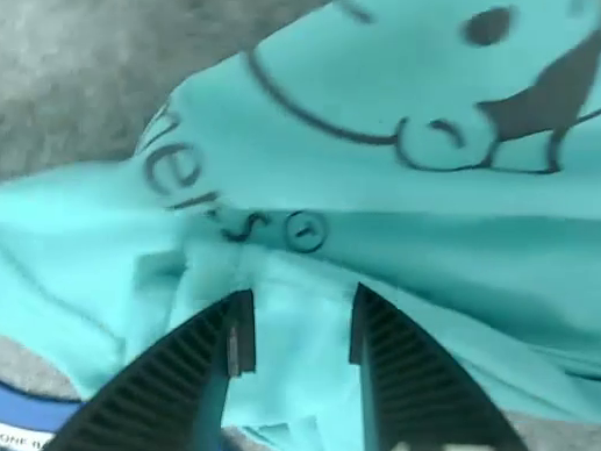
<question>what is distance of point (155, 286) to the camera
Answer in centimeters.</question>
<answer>13.9 centimeters.</answer>
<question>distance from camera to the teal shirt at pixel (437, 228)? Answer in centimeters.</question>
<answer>13.9 centimeters.</answer>
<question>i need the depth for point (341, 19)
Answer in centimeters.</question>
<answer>13.0 centimeters.</answer>
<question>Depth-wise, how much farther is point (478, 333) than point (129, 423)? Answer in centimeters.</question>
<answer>5.6 centimeters.</answer>
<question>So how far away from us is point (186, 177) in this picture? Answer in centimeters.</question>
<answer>12.8 centimeters.</answer>
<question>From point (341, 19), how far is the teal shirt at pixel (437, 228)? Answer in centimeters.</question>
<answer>5.9 centimeters.</answer>
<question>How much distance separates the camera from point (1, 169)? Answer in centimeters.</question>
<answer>15.0 centimeters.</answer>
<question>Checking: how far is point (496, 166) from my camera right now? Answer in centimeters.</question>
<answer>13.9 centimeters.</answer>
